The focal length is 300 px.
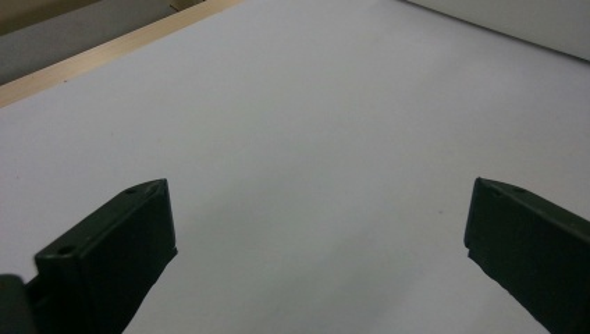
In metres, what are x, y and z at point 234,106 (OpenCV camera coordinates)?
(-0.055, -0.056, 0.276)

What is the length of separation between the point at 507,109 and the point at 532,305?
225 mm

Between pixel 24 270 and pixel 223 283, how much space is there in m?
0.132

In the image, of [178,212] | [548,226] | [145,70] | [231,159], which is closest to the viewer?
[548,226]

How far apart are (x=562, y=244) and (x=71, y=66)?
0.486 m

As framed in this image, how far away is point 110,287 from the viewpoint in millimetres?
63

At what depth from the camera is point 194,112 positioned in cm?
27.6

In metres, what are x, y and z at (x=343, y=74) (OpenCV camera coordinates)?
(0.046, -0.090, 0.292)

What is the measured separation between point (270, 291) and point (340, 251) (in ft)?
0.156

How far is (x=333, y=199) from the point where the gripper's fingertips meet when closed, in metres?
0.096

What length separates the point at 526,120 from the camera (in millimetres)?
237

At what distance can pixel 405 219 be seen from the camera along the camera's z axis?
19.4cm

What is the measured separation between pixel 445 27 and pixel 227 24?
25.4cm

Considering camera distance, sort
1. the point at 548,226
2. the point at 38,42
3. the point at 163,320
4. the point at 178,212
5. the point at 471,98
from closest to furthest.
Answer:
the point at 548,226 → the point at 163,320 → the point at 178,212 → the point at 471,98 → the point at 38,42

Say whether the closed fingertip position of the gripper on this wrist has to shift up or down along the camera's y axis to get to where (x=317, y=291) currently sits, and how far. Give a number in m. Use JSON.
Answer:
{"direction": "down", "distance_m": 0.063}

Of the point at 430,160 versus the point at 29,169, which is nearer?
the point at 430,160

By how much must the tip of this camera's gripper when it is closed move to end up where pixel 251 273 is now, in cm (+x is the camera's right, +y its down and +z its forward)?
(-3.6, 5.6, 6.7)

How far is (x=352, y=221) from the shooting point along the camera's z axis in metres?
0.196

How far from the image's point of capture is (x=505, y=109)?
0.808 ft

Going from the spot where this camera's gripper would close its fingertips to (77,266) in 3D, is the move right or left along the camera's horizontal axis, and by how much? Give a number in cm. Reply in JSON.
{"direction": "left", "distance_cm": 5.0}

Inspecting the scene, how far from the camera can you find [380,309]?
0.533 ft

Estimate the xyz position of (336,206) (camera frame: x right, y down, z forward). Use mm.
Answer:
(28, 26, 204)

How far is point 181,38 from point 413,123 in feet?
0.941

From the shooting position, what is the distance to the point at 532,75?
0.881 ft

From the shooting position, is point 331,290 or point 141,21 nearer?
point 331,290

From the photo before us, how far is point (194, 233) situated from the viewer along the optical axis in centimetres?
20.0

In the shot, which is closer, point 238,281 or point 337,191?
point 238,281
